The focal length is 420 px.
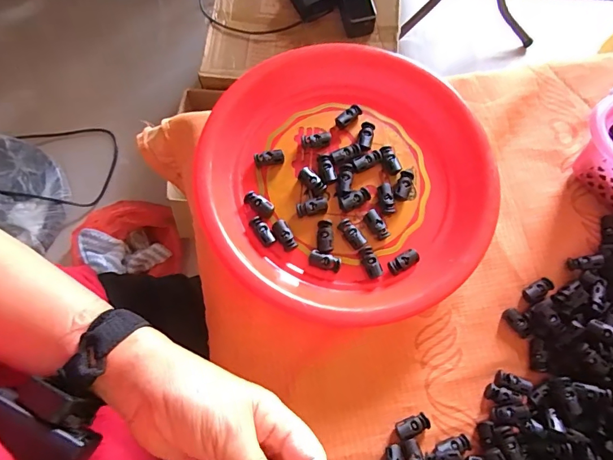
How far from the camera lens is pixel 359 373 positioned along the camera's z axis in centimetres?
35.3

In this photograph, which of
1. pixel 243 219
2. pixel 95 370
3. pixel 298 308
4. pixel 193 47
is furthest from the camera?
pixel 193 47

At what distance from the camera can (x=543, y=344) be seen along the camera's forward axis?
14.17 inches

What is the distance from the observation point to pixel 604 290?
0.366 metres

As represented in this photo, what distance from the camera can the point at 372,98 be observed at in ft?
1.363

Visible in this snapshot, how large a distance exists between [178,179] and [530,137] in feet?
1.217

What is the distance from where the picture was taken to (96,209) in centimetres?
91.0

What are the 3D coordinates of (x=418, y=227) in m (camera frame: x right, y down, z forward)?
(0.101, -0.002, 0.381)

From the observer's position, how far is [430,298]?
340mm

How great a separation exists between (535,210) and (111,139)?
2.911 feet

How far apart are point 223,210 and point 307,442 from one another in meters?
0.194

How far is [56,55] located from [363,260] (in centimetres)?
112.4

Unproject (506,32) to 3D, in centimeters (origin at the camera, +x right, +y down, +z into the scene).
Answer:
(51.7, -51.1, 109.4)

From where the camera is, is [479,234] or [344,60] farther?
[344,60]

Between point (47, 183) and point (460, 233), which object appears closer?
point (460, 233)

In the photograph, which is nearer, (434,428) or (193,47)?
(434,428)

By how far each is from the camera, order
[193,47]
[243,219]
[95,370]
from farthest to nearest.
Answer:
[193,47] > [243,219] > [95,370]

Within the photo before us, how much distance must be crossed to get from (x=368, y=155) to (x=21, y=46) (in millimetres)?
1113

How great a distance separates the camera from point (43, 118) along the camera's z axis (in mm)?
1066

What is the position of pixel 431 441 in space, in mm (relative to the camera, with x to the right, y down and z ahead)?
(101, 170, 342)

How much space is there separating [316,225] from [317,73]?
15.3cm

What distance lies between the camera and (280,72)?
40.4cm

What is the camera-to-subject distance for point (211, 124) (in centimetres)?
37.2
